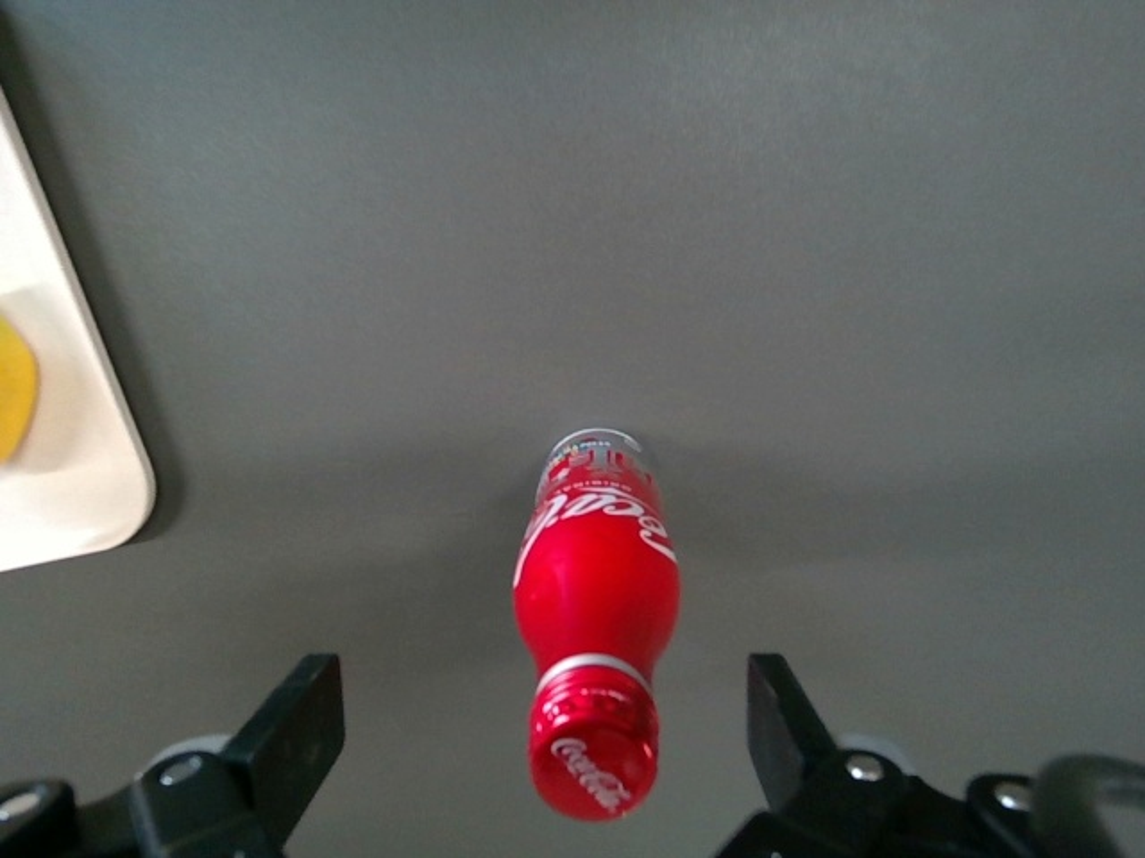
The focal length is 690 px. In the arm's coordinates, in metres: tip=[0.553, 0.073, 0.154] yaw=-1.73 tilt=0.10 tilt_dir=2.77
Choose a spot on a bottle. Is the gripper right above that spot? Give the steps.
Bottle: at (598, 590)
Going straight down, the gripper lands at: (537, 666)
Offset right in the picture ≈ 0.013 m
Offset up in the picture ≈ 0.013 m
Picture right, in the arm's axes = (cos(yaw), sin(yaw)) = (cos(-1.73), sin(-1.73)) = (-0.159, -0.987)
Picture up, in the arm's axes = (-sin(yaw), cos(yaw)) = (0.987, -0.159)
Move = offset right × picture right + offset up × picture up = 0.013 × (-0.159, -0.987) + 0.013 × (0.987, -0.159) = (0.011, -0.015) m
Target = tip + move = (0.553, 0.073) + (0.011, -0.015) = (0.564, 0.058) m
Length of the move = √(0.011² + (-0.015)²) = 0.019 m
Lined up (within 0.02 m)? 0.019 < 0.02, so yes
